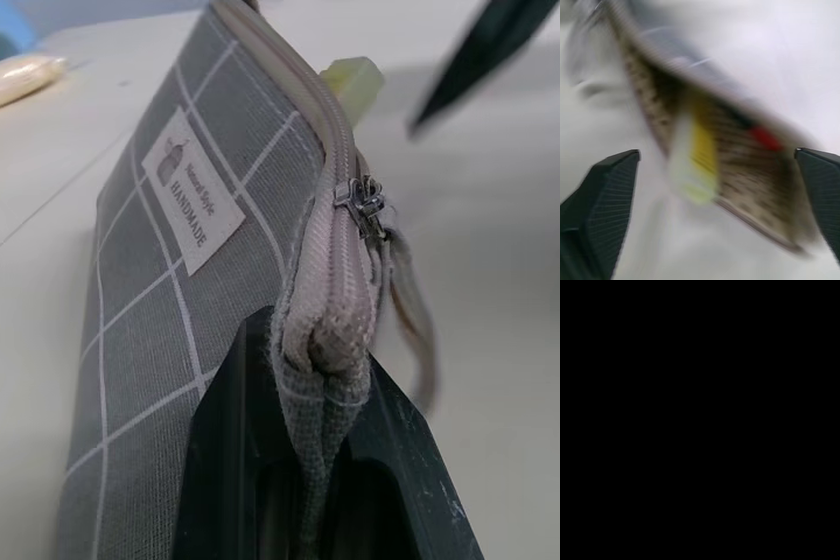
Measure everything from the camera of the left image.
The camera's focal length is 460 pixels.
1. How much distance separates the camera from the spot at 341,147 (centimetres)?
9.7 cm
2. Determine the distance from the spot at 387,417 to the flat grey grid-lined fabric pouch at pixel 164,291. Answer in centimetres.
9.3 cm
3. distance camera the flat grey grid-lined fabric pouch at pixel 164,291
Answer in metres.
0.141 m
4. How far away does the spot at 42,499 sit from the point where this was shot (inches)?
5.0 in
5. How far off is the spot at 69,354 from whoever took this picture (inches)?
6.7 in
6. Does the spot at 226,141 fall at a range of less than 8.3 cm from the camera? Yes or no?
no
